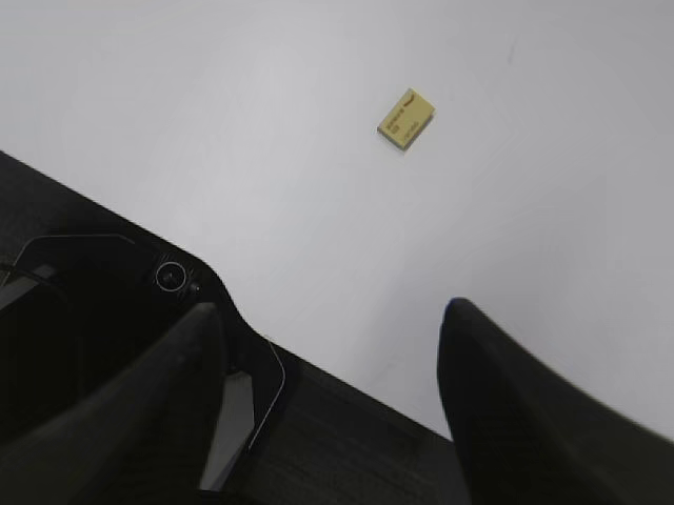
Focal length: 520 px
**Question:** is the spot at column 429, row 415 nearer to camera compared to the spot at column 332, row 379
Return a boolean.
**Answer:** True

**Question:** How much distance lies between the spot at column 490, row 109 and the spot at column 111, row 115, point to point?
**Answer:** Roughly 24.3cm

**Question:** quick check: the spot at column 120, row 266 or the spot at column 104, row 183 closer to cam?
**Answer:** The spot at column 104, row 183

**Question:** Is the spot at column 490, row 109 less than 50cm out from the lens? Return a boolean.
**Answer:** True

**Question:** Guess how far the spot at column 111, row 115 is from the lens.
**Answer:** Roughly 33.2cm

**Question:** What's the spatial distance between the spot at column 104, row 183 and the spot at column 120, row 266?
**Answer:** Roughly 65.2cm

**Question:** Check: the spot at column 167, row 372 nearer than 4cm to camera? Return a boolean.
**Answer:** False

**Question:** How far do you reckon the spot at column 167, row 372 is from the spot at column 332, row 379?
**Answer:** Roughly 98.6cm

